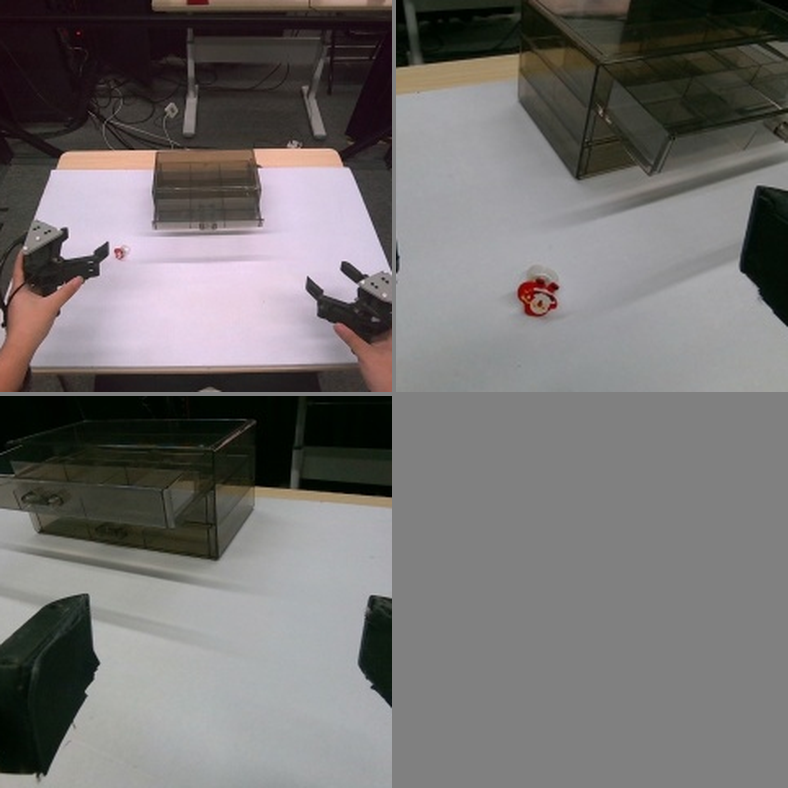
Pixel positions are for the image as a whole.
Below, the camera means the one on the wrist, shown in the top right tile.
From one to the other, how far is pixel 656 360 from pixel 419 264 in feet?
0.518

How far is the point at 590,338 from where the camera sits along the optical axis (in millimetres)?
227

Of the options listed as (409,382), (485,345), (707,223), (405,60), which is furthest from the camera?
(405,60)

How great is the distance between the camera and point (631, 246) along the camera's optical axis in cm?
28.3

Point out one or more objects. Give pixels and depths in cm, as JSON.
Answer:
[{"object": "trinket", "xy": [538, 297], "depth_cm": 22.4}]

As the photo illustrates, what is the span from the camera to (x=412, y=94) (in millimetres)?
374

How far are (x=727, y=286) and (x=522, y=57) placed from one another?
0.264 meters

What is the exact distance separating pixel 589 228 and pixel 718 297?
0.098 m

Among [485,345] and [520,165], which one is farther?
[520,165]

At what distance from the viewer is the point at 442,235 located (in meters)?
0.257

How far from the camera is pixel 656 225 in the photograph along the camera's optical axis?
11.93 inches

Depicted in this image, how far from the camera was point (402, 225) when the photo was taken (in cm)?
25.8

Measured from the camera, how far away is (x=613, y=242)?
0.283 metres

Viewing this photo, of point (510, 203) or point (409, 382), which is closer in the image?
point (409, 382)

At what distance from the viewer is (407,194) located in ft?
0.909

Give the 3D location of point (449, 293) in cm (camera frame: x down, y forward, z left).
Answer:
(6.1, 22.8, 8.8)

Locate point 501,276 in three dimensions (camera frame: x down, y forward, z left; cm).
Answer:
(5.2, 24.4, 6.0)

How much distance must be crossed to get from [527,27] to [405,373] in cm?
28.5
